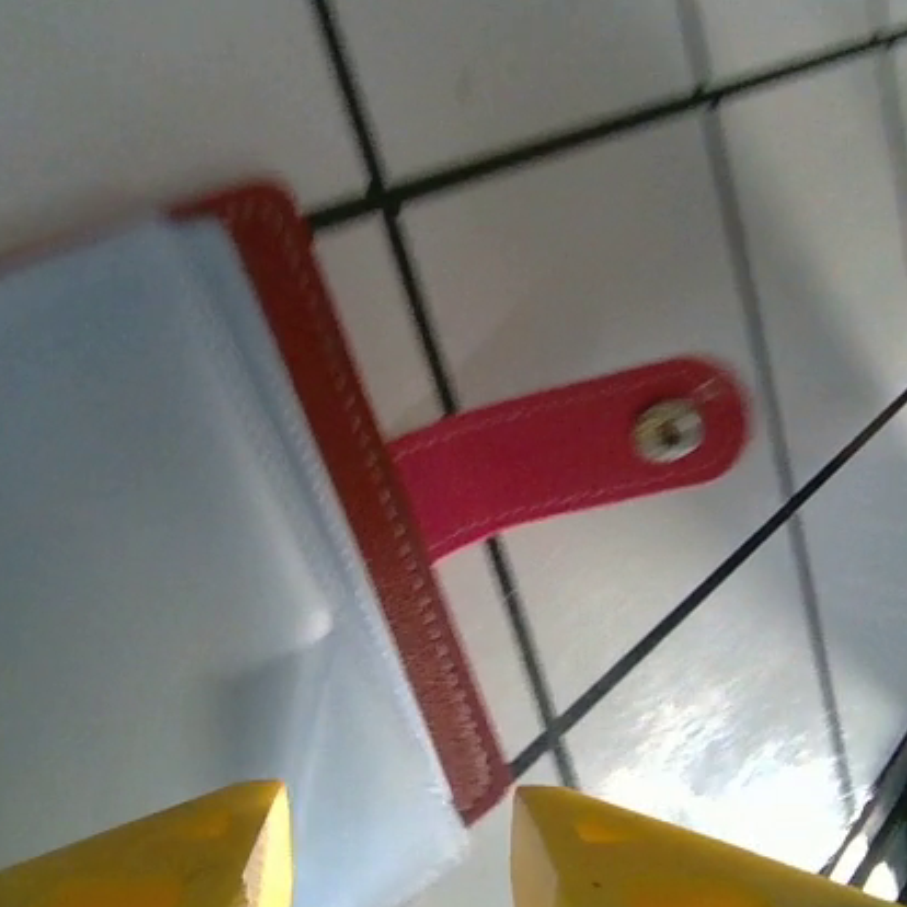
Prompt: Which direction, left or right, would the shiny metal snap travel in this view if relocated to the gripper's other side?
A. right
B. left
Response: B.

Prompt: Once the photo is flipped top to bottom, which side of the frame holds the shiny metal snap, right or left?
A. right
B. left
Response: A.

